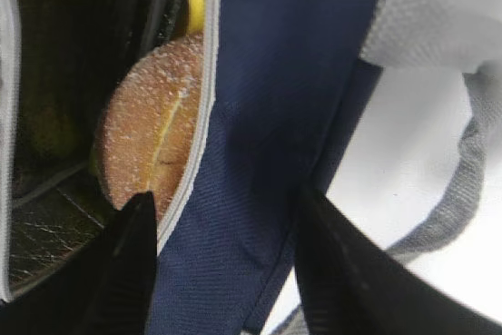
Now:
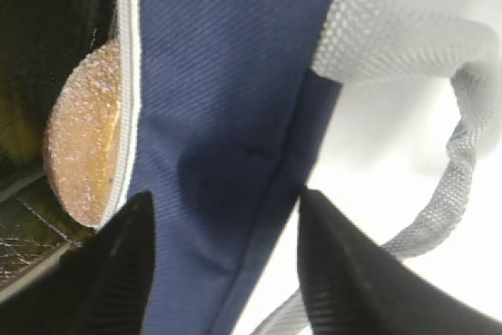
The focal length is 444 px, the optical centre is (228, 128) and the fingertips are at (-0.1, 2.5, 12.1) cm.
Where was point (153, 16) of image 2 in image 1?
[230, 13]
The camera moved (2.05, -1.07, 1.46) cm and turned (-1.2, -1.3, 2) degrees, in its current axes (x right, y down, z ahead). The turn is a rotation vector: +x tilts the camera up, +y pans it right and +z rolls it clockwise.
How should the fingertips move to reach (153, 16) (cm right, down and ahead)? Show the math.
In image 1: (230, 13)
Lens distortion: small
With the camera's turn undone = (230, 13) rotated by (1.2, 1.3, -2) degrees = (236, 3)
Parallax in x = 236 - 153 = 83 px
Pixels from centre = 236 - 228 = 8 px
Depth = (focal length × move right - pixels from centre × move ahead) / parallax = (444 × 2.05 - 8 × 1.46) / 83 = (910.2 - 11.68) / 83 = 898.52 / 83 = 10.8 cm
Right of the camera = (x - centre x) × depth / focal length = (153 - 228) × 10.8 / 444 = -1.8 cm
Down from the camera = (y - centre y) × depth / focal length = (16 - 128) × 10.8 / 444 = -2.7 cm
Offset = (right, down, depth) - fingertips = (-1.8, -2.7, 10.8) - (-0.1, 2.5, 12.1) = (-1.7, -5.2, -1.3) cm
Would closing now pinch that exact spot? no
